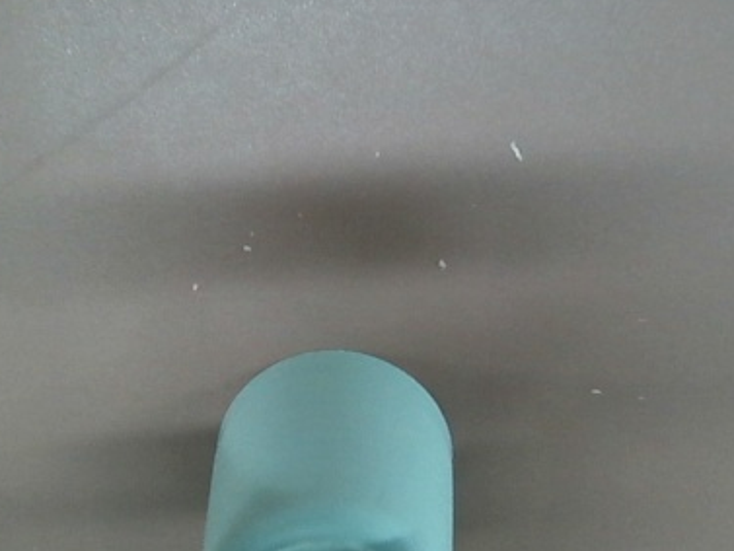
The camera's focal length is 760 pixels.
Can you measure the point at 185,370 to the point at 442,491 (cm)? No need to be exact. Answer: My estimate is 9cm.
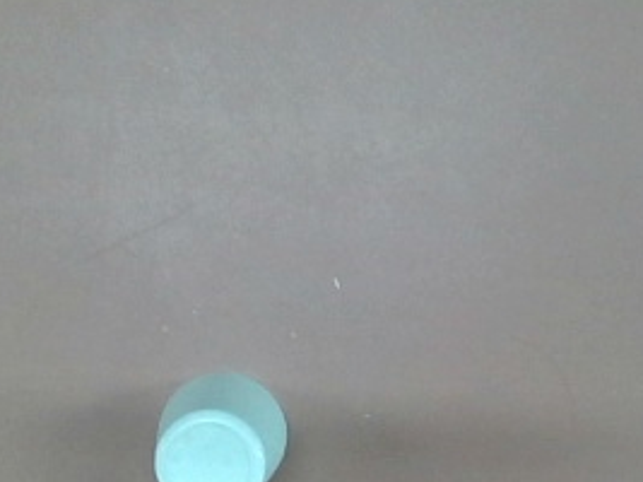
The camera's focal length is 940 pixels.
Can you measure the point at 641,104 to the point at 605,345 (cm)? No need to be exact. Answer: My estimate is 14cm.
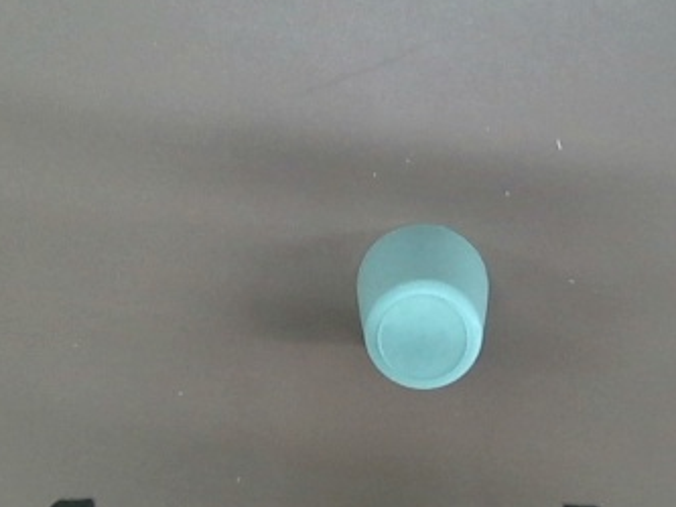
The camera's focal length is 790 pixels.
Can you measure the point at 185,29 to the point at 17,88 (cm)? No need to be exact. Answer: My estimate is 10cm.
